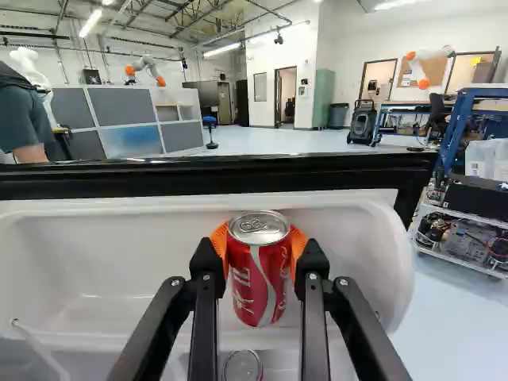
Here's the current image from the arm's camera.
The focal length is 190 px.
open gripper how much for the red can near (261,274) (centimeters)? 4.6 cm
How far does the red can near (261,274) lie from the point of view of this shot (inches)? 5.6 in
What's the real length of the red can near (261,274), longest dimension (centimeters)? 9.7 cm
